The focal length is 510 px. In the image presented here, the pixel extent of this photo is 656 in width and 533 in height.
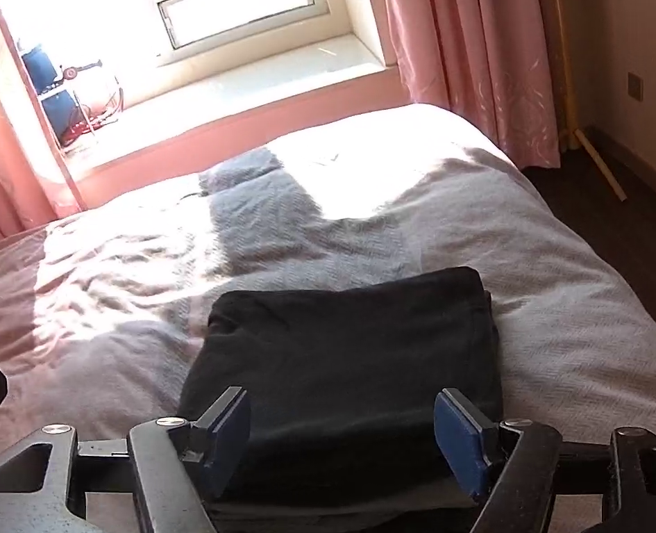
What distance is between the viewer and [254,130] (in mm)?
1717

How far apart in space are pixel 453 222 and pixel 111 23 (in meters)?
2.106

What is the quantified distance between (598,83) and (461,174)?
4.285 ft

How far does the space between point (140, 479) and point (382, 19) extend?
1.780m

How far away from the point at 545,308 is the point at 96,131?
2.079 m

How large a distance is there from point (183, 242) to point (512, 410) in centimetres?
65.9

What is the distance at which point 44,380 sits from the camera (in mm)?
715

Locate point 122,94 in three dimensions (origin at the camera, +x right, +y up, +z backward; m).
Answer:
(-0.953, 0.796, -2.155)

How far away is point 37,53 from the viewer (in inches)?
71.12

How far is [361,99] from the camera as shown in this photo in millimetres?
1702

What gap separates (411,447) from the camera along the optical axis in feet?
1.226

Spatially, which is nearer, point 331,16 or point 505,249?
point 505,249

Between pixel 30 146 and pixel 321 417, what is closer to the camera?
pixel 321 417

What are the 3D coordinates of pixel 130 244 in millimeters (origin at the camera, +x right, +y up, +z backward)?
(-394, 43, -975)

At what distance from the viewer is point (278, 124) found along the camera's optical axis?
1716mm

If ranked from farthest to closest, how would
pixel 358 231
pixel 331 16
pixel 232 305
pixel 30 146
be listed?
pixel 331 16 → pixel 30 146 → pixel 358 231 → pixel 232 305

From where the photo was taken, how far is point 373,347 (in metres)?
0.457

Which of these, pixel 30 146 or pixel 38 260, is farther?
pixel 30 146

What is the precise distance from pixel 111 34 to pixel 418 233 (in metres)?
2.081

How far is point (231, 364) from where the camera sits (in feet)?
1.649

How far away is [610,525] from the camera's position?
2.19 inches

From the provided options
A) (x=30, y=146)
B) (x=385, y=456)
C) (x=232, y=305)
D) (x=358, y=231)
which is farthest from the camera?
(x=30, y=146)

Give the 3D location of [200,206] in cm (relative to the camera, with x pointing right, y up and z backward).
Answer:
(-25.5, 12.1, -100.5)
